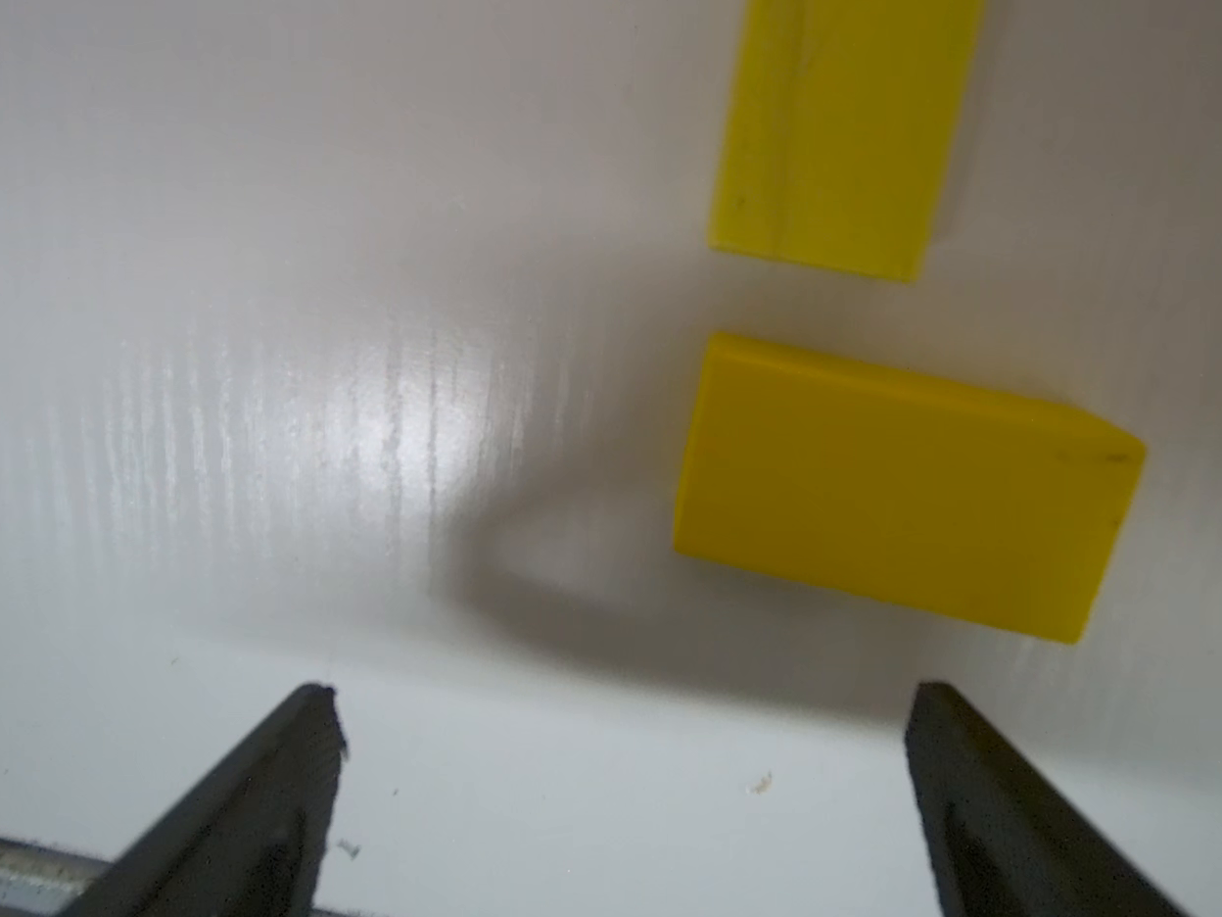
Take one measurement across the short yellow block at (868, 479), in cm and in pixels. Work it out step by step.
True size ~ 6.2 cm
Endpoints: (687, 438), (1117, 536)
Apparent size = sqrt((1117 - 687)**2 + (536 - 438)**2) = 441 px
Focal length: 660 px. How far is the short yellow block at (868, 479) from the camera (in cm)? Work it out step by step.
Depth = focal length * true size / apparent size = 660 * 6.2 / 441 = 9.3 cm
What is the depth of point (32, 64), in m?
0.10
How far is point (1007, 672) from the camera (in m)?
0.12
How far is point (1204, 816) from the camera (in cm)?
11.6
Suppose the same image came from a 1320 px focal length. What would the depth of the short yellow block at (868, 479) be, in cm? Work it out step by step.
Depth = focal length * true size / apparent size = 1320 * 6.2 / 441 = 18.6 cm
